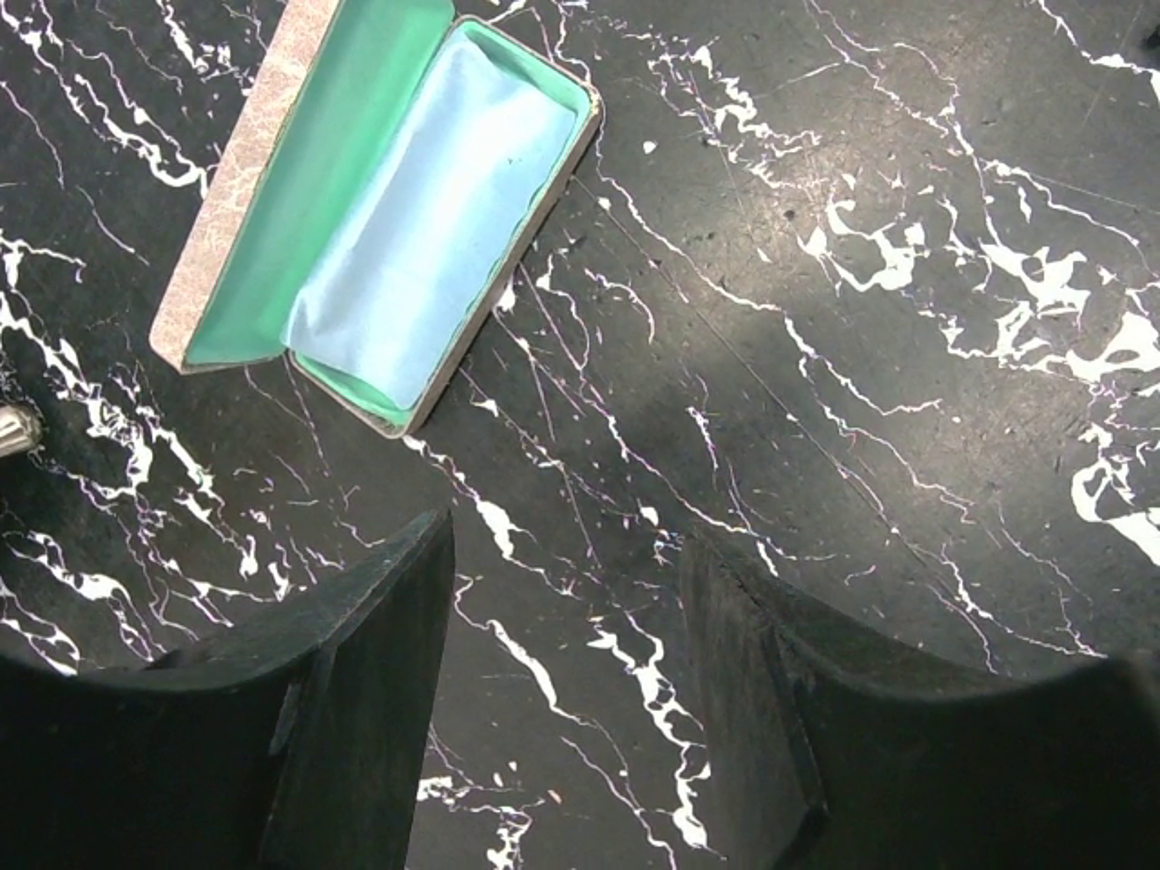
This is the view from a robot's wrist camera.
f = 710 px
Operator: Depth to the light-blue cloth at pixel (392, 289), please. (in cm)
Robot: 29.7 cm.
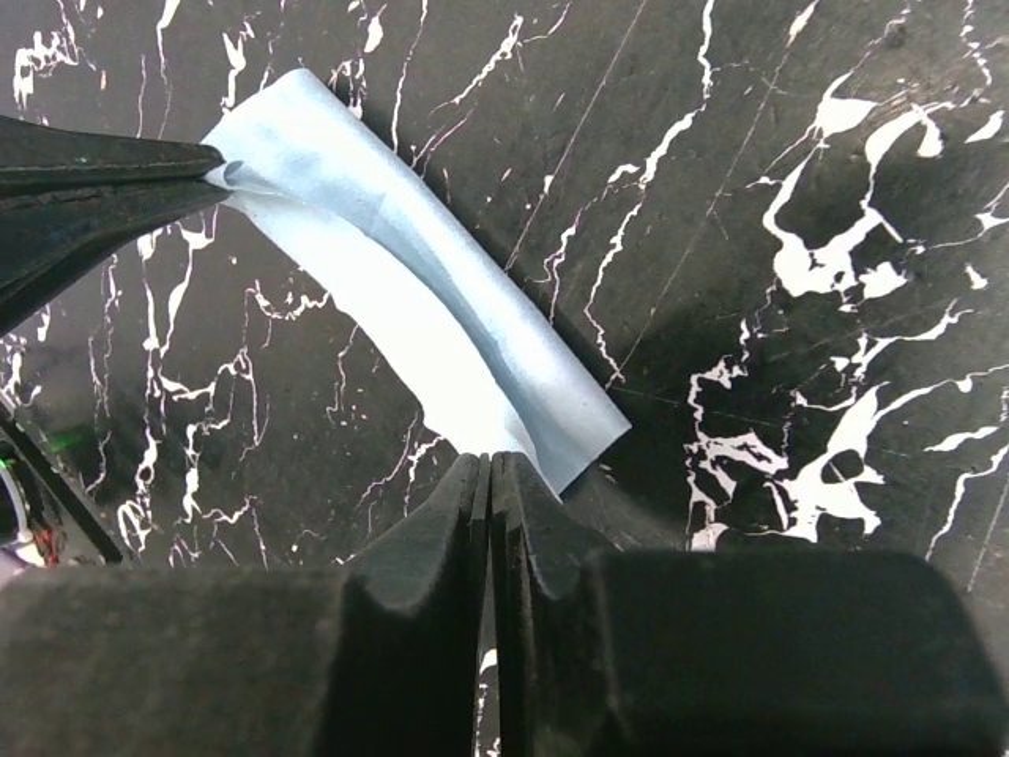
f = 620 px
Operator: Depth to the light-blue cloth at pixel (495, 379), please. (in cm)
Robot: 17.1 cm.
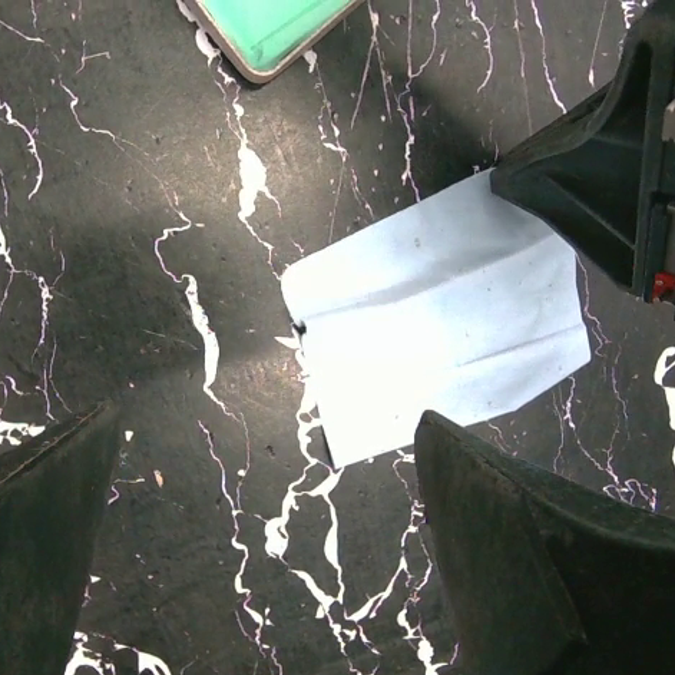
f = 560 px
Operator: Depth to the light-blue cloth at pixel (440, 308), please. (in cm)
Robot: 25.6 cm.
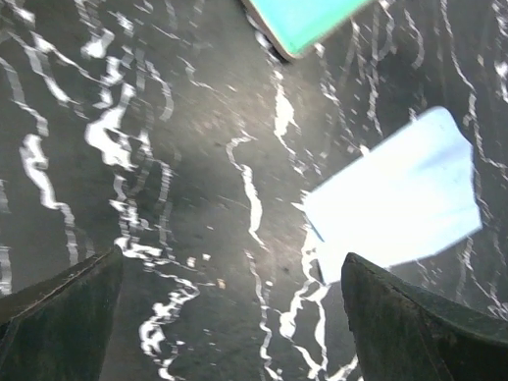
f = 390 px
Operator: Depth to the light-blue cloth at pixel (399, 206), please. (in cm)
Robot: 30.0 cm.
